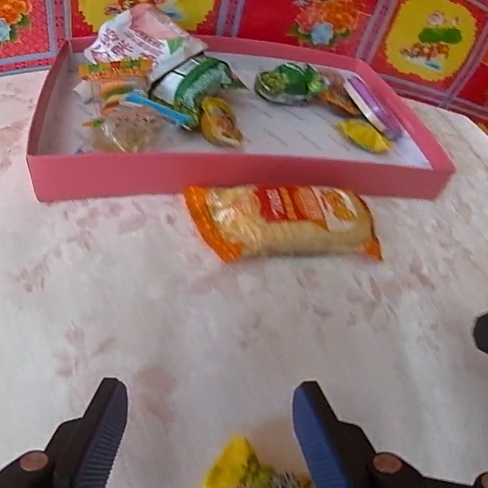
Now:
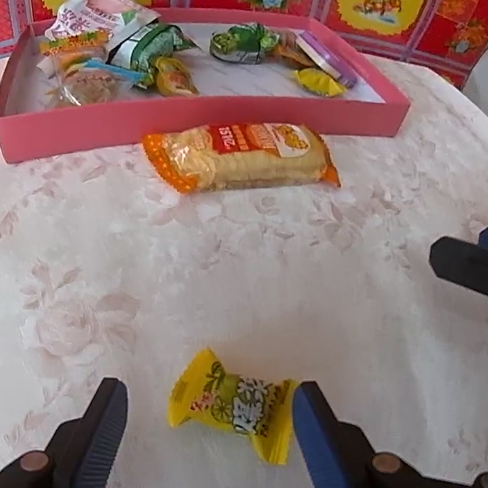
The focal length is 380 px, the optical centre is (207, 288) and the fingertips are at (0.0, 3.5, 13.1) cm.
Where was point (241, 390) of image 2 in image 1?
[274, 483]
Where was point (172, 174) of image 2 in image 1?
[216, 237]
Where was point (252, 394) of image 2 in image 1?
out of view
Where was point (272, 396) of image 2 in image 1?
out of view
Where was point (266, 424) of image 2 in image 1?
out of view
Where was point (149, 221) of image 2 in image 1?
[189, 289]
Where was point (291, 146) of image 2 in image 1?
[339, 217]
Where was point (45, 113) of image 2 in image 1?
[83, 155]
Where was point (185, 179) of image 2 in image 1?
[229, 245]
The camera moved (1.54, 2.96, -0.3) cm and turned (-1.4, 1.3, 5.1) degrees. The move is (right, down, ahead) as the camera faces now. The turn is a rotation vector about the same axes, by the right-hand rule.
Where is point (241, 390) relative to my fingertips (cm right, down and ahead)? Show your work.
Same point in image 1: (274, 483)
Lens distortion: too large to triangulate
Estimated depth ≈ 12.6 cm
Right of the camera = (x − centre x) × depth / focal length = (241 − 207) × 12.6 / 380 = 1.1 cm
Down from the camera = (y − centre y) × depth / focal length = (390 − 288) × 12.6 / 380 = 3.4 cm
Offset = (right, down, depth) − fingertips = (1.1, 3.4, 12.6) − (0.0, 3.5, 13.1) = (1.1, -0.1, -0.5) cm
Would closing now pinch that exact spot? yes
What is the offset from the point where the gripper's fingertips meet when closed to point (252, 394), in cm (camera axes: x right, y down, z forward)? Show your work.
Same point in image 1: out of view, so can't triangulate
Estimated depth ≈ 12.6 cm
Right of the camera = (x − centre x) × depth / focal length = (252 − 207) × 12.6 / 380 = 1.5 cm
Down from the camera = (y − centre y) × depth / focal length = (394 − 288) × 12.6 / 380 = 3.5 cm
Offset = (right, down, depth) − fingertips = (1.5, 3.5, 12.6) − (0.0, 3.5, 13.1) = (1.5, 0.0, -0.5) cm
Would closing now pinch that exact spot? yes
